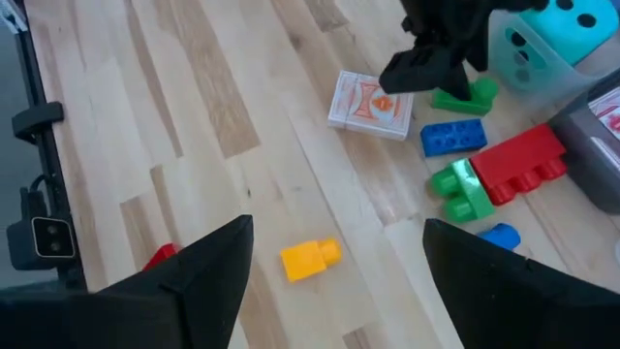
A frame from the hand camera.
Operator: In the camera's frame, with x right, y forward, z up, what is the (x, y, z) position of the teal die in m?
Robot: [0.262, 0.308, 0.149]
